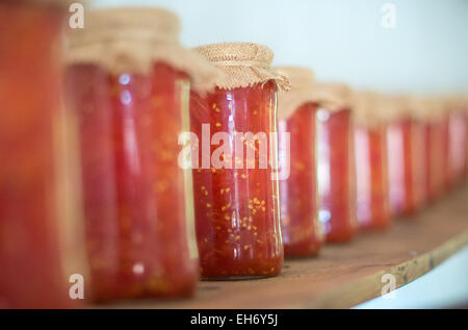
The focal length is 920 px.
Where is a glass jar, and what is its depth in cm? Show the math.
Position in the image: (134, 154)
Edges: (126, 8), (145, 296)
Size in the image = sqrt((145 - 126)^2 + (296 - 8)^2) = 289 px
Real size ≈ 16.4 cm
Depth = focal length * real size / size in the image = 920 * 16.4 / 289 = 52.2 cm
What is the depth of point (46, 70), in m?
0.450
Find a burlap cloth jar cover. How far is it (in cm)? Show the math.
Position in the image: (136, 44)
Edges: (69, 29), (219, 73)
Size in the image = sqrt((219 - 69)^2 + (73 - 29)^2) = 156 px
Real size ≈ 8.9 cm
Depth = focal length * real size / size in the image = 920 * 8.9 / 156 = 52.5 cm
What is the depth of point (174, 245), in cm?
53.3
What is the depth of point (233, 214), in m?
0.639
